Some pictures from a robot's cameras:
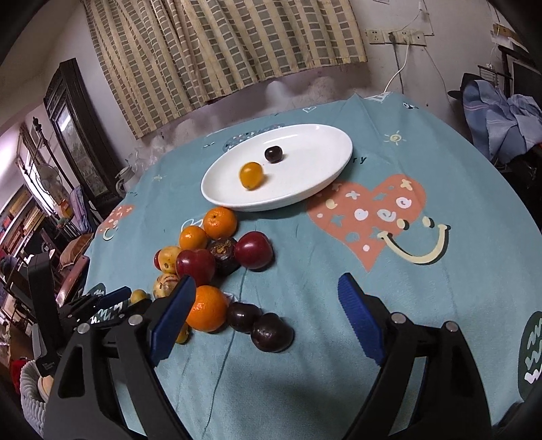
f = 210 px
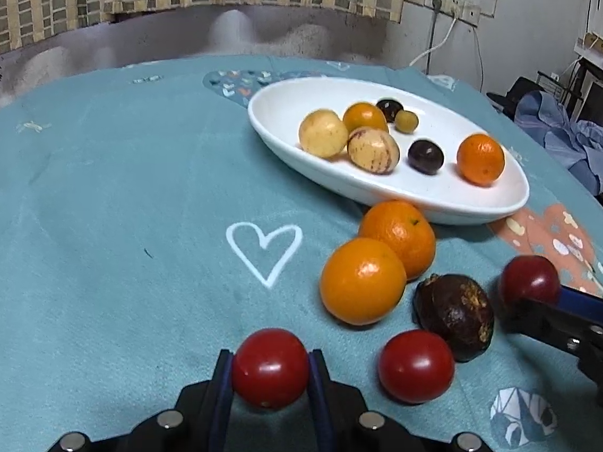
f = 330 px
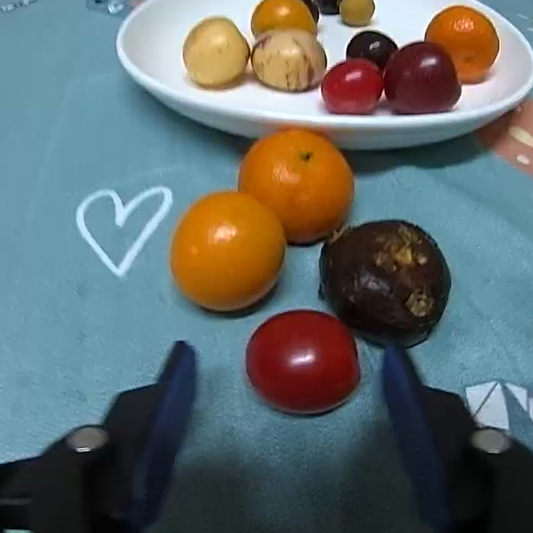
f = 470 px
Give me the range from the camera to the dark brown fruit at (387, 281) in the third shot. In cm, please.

14.3cm

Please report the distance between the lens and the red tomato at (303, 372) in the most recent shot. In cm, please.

12.1cm

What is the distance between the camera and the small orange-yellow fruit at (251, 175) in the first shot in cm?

31.7cm

